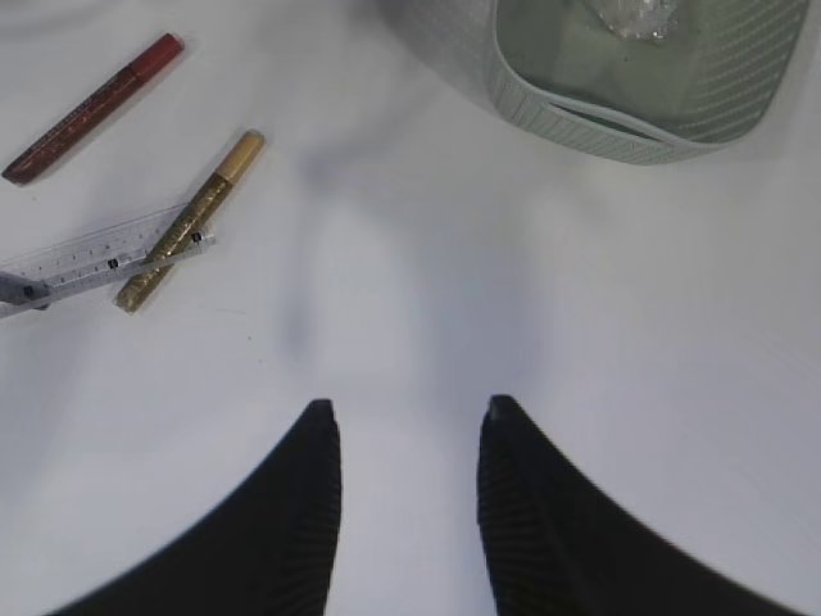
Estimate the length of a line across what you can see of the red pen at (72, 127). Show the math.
Real size: about 13.1 cm
Opposite edges: (11, 181), (177, 38)
Size in pixels = sqrt((177 - 11)^2 + (181 - 38)^2) = 219 px
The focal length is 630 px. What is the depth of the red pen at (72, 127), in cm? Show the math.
Depth = focal length * real size / size in pixels = 630 * 13.1 / 219 = 37.7 cm
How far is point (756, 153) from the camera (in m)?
0.406
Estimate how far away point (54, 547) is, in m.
0.371
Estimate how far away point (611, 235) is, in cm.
39.8
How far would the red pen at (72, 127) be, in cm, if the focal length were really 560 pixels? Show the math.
Depth = focal length * real size / size in pixels = 560 * 13.1 / 219 = 33.5 cm
